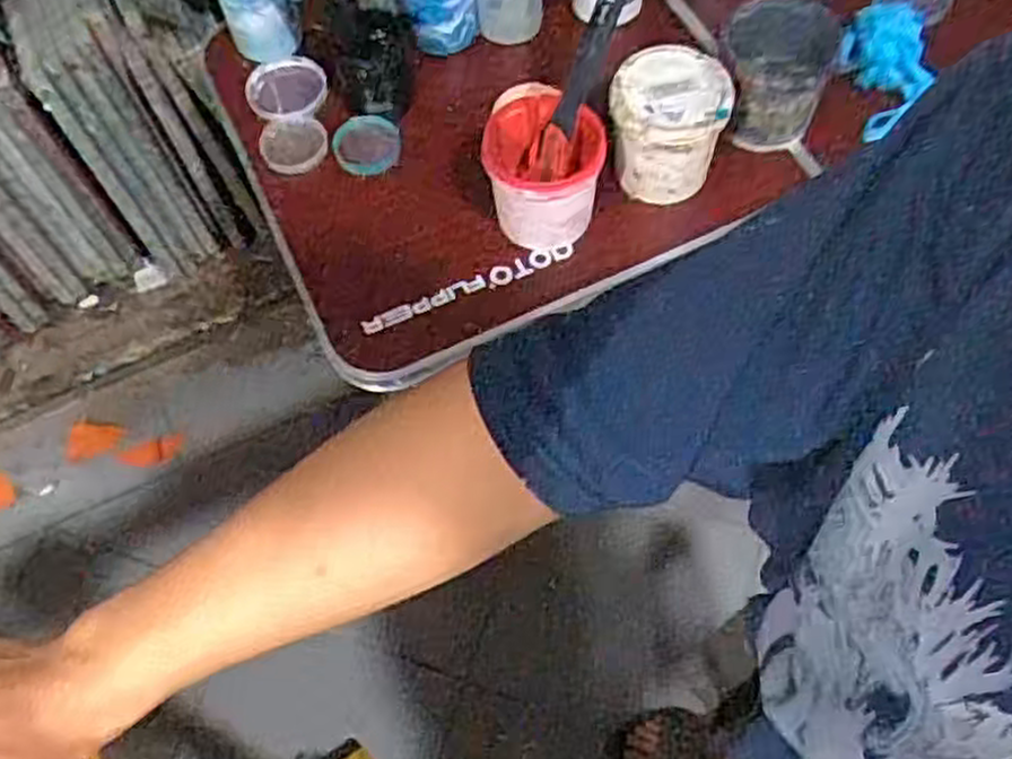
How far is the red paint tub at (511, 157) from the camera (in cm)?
101.5
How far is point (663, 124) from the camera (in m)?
0.95
